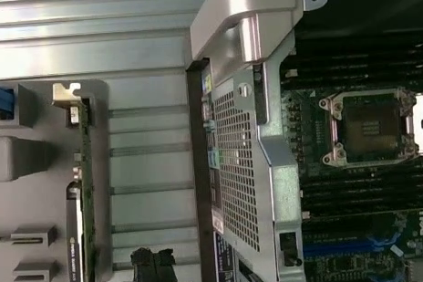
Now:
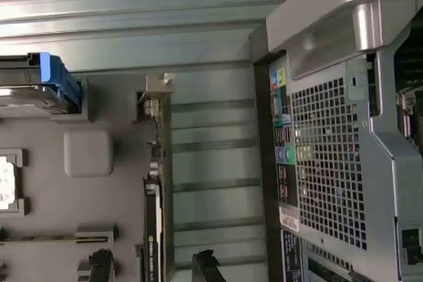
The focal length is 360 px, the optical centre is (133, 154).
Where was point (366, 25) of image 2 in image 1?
[248, 38]
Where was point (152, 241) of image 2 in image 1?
[73, 242]
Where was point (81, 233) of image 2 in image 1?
[17, 234]
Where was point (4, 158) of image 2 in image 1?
out of view
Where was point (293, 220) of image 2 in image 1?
[219, 222]
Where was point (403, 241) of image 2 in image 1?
[281, 244]
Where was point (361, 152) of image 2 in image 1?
[253, 159]
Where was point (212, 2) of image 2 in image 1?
[149, 10]
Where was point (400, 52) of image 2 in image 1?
[328, 59]
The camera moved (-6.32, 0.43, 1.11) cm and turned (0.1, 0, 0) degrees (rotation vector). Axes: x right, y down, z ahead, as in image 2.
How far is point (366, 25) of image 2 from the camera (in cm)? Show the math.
Match in image 1: (248, 38)
Lens distortion: small
Corrected for the turn = (248, 38) rotated by (-0.1, 0, 0) degrees = (248, 39)
Parallax in x = 248 - 366 = -118 px
Pixels from centre = 248 - 133 = 115 px
Depth = (focal length · move right - pixels from centre · move ahead) / parallax = (360 · (-6.32) - 115 · 1.11) / (-118) = (-2275.2 - 127.65) / (-118) = -2402.85 / (-118) = 20.4 cm
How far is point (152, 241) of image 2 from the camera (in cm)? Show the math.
Match in image 1: (73, 242)
Lens distortion: small
Corrected for the turn = (73, 242) rotated by (-0.1, 0, 0) degrees = (73, 243)
Parallax in x = 73 - 152 = -79 px
Pixels from centre = 73 - 133 = -60 px
Depth = (focal length · move right - pixels from centre · move ahead) / parallax = (360 · (-6.32) - (-60) · 1.11) / (-79) = (-2275.2 - (-66.6)) / (-79) = -2208.6 / (-79) = 28.0 cm
